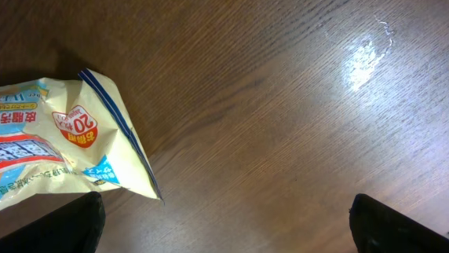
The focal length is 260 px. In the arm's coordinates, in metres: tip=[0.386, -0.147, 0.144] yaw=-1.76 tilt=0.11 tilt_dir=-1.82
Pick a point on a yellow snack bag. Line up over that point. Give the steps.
Yellow snack bag: at (60, 146)
Going straight down, the gripper lands at: (209, 81)
Gap right in the picture ≈ -0.115 m
Gap up in the picture ≈ -0.032 m
Picture right, in the arm's axes = (cos(yaw), sin(yaw)) = (cos(-1.76), sin(-1.76)) = (-0.188, -0.982)
Picture up, in the arm's axes = (-sin(yaw), cos(yaw)) = (0.982, -0.188)
Move = gap right * picture right + gap up * picture up = -0.115 * (-0.188, -0.982) + (-0.032) * (0.982, -0.188) = (-0.010, 0.119) m
New position = tip + move = (0.386, -0.147) + (-0.010, 0.119) = (0.376, -0.028) m
Length of the move = sqrt((-0.010)^2 + 0.119^2) = 0.119 m
Lined up before the move (within 0.02 m)? 0.119 >= 0.02, so no
